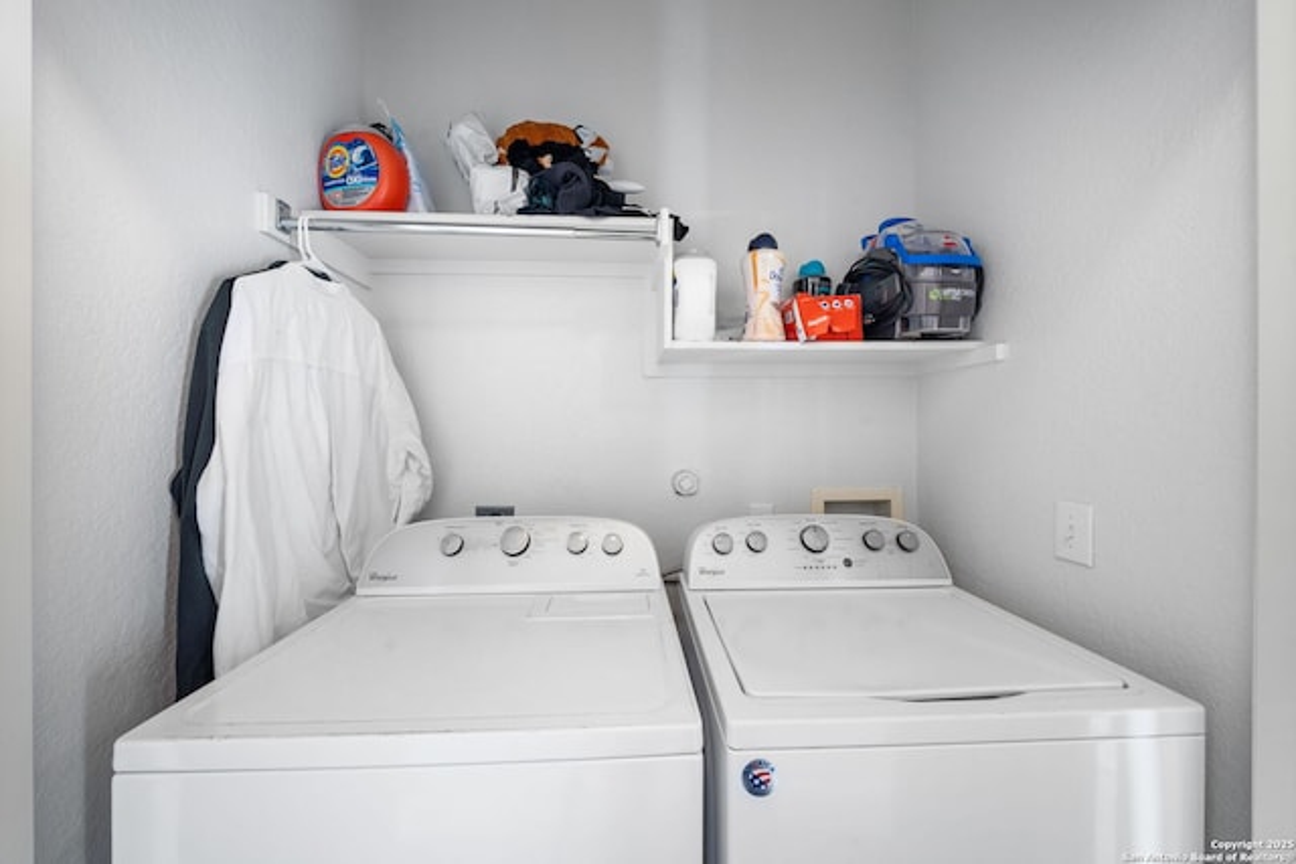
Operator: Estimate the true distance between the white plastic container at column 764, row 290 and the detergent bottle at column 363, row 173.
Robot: About 0.86 m
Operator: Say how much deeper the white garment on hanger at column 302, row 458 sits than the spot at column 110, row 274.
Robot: About 0.27 m
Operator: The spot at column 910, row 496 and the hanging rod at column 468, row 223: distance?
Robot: About 1.25 m
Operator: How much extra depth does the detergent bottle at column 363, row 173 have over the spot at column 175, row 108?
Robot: About 0.31 m
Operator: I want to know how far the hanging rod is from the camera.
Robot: About 1.28 m
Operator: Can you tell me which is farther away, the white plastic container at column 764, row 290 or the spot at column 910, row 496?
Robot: The spot at column 910, row 496
